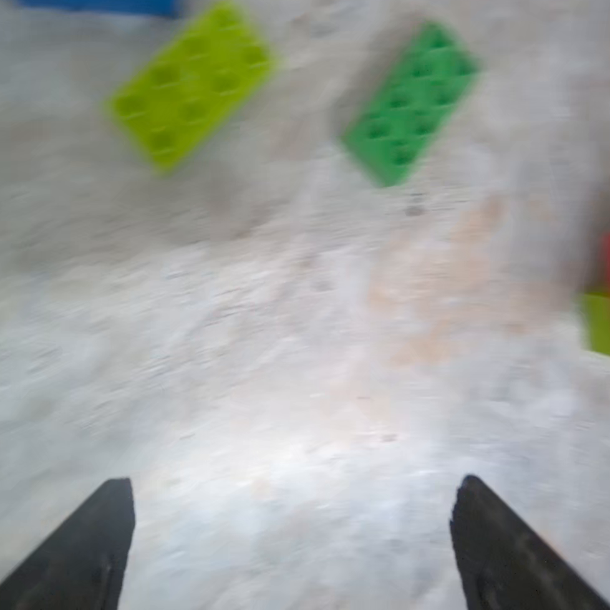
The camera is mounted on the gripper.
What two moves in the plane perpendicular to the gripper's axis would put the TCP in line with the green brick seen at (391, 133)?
right by 42 millimetres / up by 50 millimetres
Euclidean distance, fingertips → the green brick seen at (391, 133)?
roughly 138 millimetres
